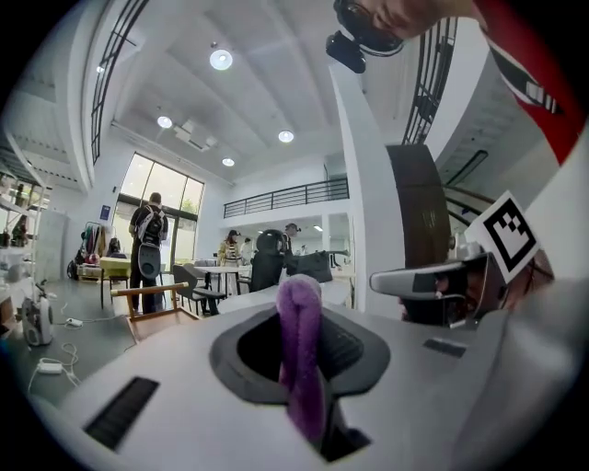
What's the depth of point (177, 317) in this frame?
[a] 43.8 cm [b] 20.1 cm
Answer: a
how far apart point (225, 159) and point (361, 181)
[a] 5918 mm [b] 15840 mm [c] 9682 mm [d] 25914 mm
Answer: a
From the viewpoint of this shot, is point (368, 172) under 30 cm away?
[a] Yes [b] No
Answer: b
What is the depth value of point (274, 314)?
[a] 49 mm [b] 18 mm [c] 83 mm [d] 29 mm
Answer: c
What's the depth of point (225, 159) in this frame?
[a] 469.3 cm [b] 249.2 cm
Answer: a
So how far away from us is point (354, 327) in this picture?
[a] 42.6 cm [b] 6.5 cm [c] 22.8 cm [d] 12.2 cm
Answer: b
